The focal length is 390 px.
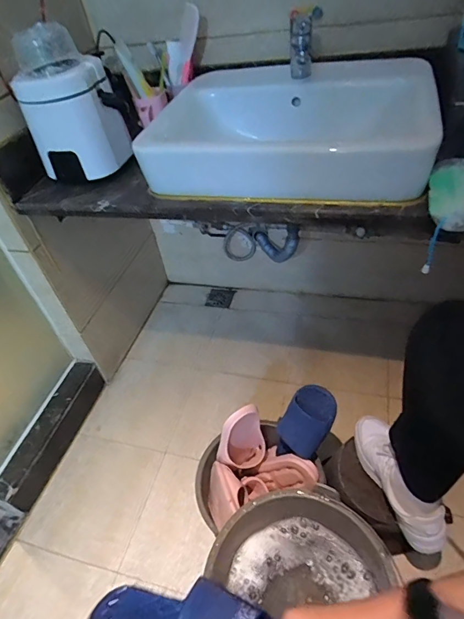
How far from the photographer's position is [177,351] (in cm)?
131.7

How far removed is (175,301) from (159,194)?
32.44 inches

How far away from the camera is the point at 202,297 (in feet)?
5.18

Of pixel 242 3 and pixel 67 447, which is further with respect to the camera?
pixel 67 447

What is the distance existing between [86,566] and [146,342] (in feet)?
2.21

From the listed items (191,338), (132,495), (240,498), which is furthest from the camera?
(191,338)

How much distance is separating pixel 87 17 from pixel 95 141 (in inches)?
20.00

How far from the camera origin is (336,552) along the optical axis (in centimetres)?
63.6

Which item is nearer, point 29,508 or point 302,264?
point 29,508

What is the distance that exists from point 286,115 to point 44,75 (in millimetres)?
505

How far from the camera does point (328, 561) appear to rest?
0.63 metres

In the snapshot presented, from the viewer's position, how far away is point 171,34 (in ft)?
3.41

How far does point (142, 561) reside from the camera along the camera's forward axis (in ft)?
2.95

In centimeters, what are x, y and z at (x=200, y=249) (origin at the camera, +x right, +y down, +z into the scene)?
(-11.8, -22.3, 146.5)

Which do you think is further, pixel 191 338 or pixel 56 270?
pixel 191 338

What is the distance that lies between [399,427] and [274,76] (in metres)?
0.79

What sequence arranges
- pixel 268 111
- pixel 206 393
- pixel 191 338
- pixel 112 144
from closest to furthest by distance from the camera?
1. pixel 112 144
2. pixel 268 111
3. pixel 206 393
4. pixel 191 338

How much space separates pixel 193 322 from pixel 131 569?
81.7 cm

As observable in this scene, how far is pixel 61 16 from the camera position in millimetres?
1041

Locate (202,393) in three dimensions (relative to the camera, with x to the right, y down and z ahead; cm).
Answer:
(-9.0, 25.9, 120.1)

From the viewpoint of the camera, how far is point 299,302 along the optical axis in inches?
58.97

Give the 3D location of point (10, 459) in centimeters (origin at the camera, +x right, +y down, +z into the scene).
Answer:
(-57.2, 38.9, 101.1)

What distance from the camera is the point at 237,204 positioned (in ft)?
2.33
